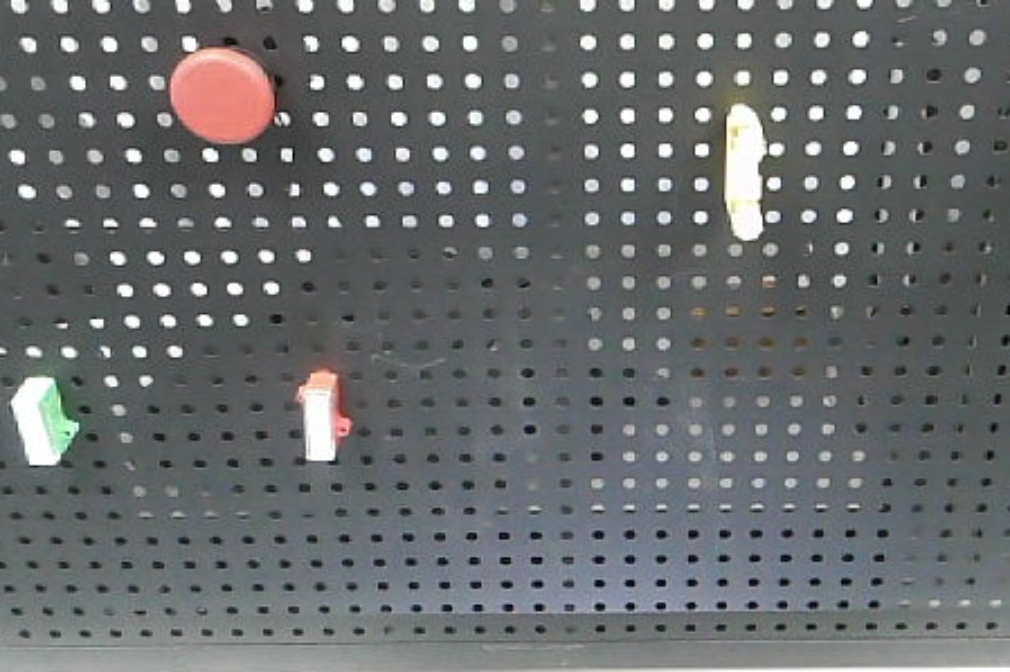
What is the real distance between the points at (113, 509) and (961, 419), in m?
0.416
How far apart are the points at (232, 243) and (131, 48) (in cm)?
9.0
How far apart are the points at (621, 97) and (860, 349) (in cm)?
16.1
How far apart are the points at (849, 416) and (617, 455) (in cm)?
11.3
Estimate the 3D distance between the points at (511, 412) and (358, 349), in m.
0.077
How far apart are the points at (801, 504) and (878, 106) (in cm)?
20.4
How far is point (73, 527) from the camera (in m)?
0.551
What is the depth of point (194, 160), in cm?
46.6
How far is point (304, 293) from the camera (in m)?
0.492
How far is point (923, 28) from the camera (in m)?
0.446
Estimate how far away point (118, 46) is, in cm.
44.4
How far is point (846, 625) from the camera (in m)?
0.587
